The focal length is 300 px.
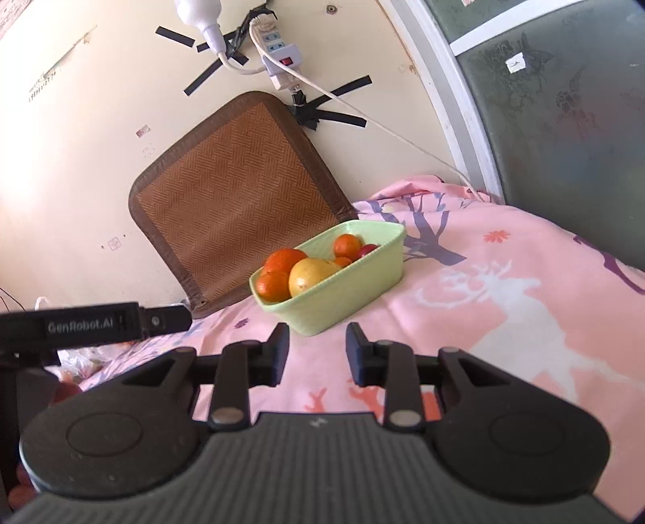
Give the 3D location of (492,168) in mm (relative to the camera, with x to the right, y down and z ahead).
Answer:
(312, -159, 448)

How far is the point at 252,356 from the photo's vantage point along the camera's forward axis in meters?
0.096

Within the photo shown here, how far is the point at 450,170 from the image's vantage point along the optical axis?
0.574 meters

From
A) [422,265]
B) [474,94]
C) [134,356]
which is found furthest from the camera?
[134,356]

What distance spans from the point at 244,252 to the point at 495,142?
514 mm

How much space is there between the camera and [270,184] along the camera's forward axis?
1.791 ft

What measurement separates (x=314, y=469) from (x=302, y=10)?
676 millimetres

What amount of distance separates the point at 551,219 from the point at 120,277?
34.84 inches

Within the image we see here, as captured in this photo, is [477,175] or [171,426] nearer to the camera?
[171,426]

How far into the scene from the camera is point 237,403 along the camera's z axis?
62 mm

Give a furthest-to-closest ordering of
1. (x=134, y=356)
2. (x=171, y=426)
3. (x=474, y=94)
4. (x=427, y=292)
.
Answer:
1. (x=134, y=356)
2. (x=474, y=94)
3. (x=427, y=292)
4. (x=171, y=426)

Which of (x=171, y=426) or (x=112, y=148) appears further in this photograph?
(x=112, y=148)

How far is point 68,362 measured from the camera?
0.484 m

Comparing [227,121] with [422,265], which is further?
[227,121]

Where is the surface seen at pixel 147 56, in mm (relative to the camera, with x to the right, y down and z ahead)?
(-359, -430, 457)

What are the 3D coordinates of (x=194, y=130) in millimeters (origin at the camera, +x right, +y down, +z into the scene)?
(-237, -248, 514)

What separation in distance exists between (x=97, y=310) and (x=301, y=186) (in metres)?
0.467

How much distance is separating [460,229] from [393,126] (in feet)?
0.959

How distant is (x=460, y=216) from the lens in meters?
0.378

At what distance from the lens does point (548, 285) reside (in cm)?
19.4

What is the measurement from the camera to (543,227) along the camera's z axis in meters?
0.260

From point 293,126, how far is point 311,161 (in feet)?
0.244

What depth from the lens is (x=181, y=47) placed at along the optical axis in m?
0.460
